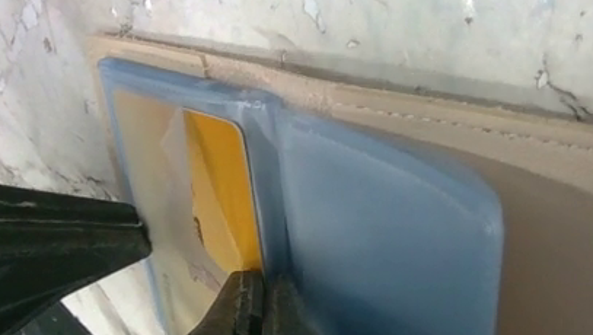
- depth of the spot at pixel 497,128: 100 millimeters
- the spot at pixel 338,89 or the spot at pixel 88,203 farther away: The spot at pixel 88,203
- distance from the spot at pixel 481,306 to the spot at pixel 338,89: 48 millimeters
- depth at the spot at pixel 481,306: 107 millimeters
